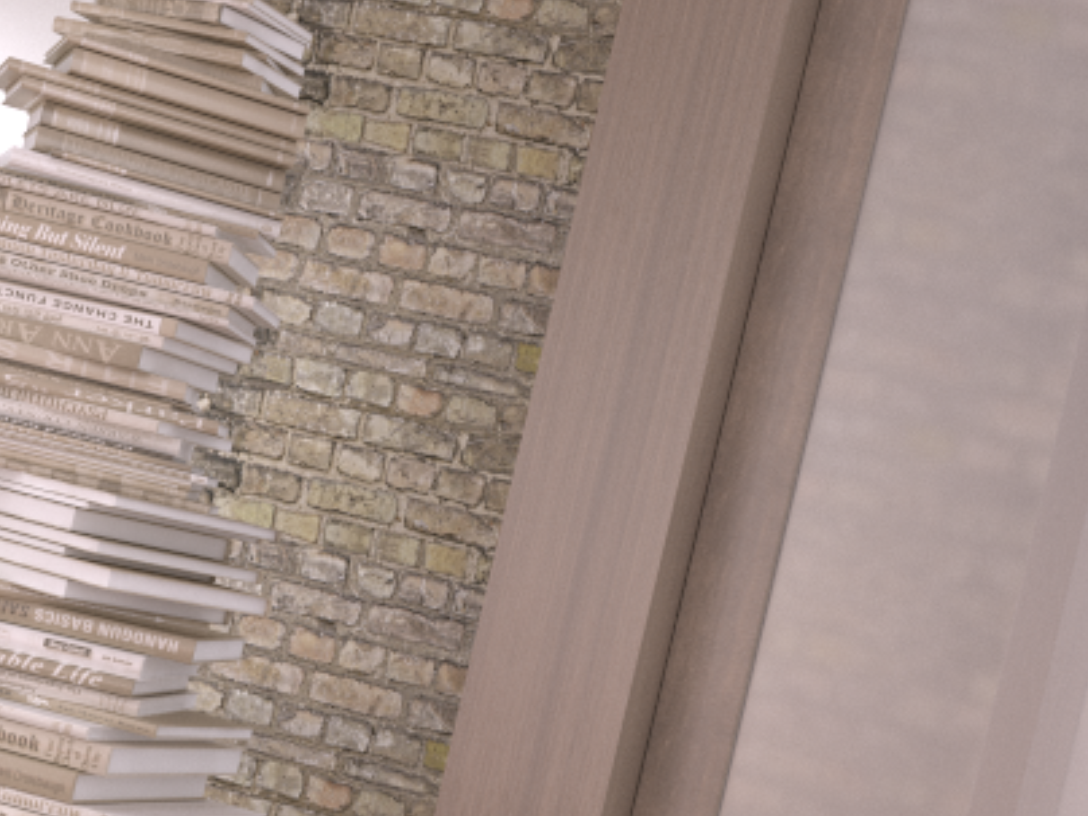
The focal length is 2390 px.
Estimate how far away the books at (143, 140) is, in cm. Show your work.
Edges: (32, 111), (286, 182)
Physical span ≈ 41.3 cm
Span in pixels = √((286 − 32)² + (182 − 111)²) = 264 px
Distance from the camera = focal length × physical span ÷ span in pixels = 2390 × 41.3 ÷ 264 = 373.9 cm
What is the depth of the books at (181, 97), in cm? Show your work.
Edges: (60, 57), (305, 124)
Physical span ≈ 39.4 cm
Span in pixels = √((305 − 60)² + (124 − 57)²) = 254 px
Distance from the camera = focal length × physical span ÷ span in pixels = 2390 × 39.4 ÷ 254 = 370.7 cm
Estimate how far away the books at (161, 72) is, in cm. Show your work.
Edges: (54, 50), (304, 111)
Physical span ≈ 39.8 cm
Span in pixels = √((304 − 54)² + (111 − 50)²) = 257 px
Distance from the camera = focal length × physical span ÷ span in pixels = 2390 × 39.8 ÷ 257 = 370.1 cm
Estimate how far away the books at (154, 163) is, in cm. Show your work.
Edges: (29, 127), (283, 195)
Physical span ≈ 41.1 cm
Span in pixels = √((283 − 29)² + (195 − 127)²) = 263 px
Distance from the camera = focal length × physical span ÷ span in pixels = 2390 × 41.1 ÷ 263 = 373.5 cm
